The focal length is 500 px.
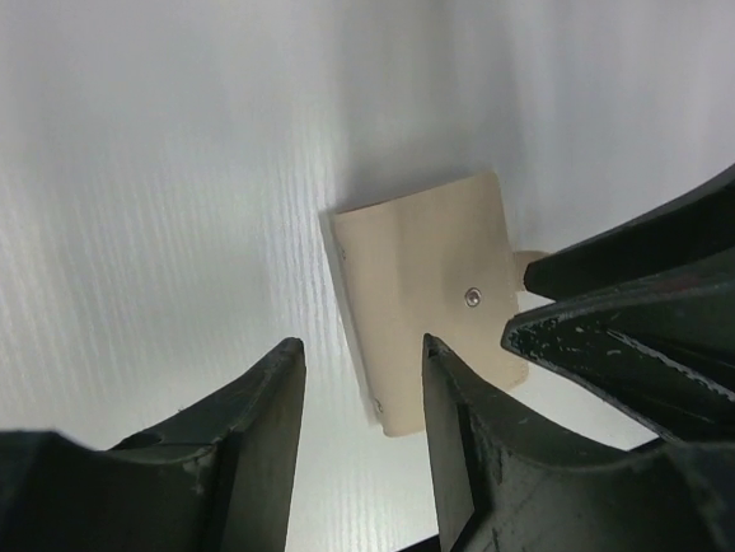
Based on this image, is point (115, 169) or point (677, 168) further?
point (677, 168)

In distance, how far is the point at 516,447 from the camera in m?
0.069

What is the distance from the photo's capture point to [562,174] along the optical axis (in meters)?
0.260

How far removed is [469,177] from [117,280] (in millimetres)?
146

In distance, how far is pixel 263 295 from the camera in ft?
0.656

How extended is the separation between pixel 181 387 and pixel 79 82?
11.4 cm

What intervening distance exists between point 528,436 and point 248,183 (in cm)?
14.8

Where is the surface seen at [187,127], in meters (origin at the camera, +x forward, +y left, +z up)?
(0.179, 0.065, 0.054)

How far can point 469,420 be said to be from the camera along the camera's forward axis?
0.086 m

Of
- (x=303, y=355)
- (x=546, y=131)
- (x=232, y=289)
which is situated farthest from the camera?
(x=546, y=131)

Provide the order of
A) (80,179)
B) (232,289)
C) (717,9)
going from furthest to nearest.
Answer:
(717,9)
(232,289)
(80,179)

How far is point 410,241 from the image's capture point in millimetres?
209

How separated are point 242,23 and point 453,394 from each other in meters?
0.157

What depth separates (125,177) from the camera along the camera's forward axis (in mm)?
172

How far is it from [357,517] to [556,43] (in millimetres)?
250

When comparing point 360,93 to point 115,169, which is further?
point 360,93

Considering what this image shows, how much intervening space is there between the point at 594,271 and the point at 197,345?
15.9cm

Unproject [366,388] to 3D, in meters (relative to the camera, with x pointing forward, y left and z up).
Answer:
(0.227, 0.000, -0.052)

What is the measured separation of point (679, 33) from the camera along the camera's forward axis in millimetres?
283

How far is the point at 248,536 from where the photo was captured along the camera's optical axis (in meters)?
0.079

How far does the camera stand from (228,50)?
18.1 cm

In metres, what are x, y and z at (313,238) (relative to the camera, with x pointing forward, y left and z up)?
(0.206, 0.022, 0.015)
